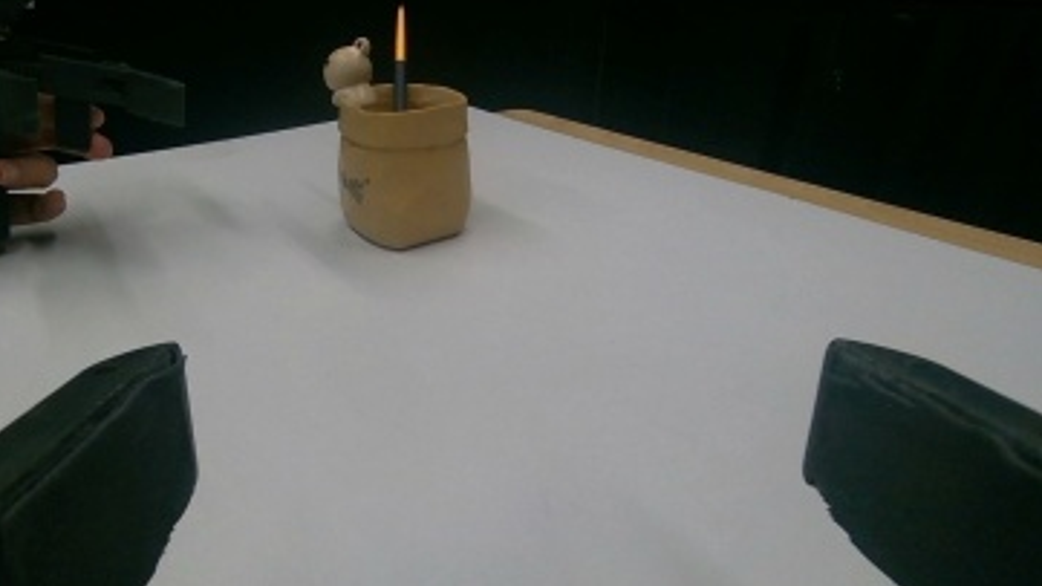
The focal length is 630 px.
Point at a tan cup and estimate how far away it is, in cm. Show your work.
Location: (405, 163)
Opposite edges: (404, 111), (404, 246)
Size in the image = 246 − 111 = 135 px
Actual size ≈ 7.3 cm
Distance = focal length × actual size ÷ size in the image = 630 × 7.3 ÷ 135 = 34.1 cm
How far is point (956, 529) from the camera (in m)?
0.063
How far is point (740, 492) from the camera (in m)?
0.195
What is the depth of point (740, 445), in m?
0.213
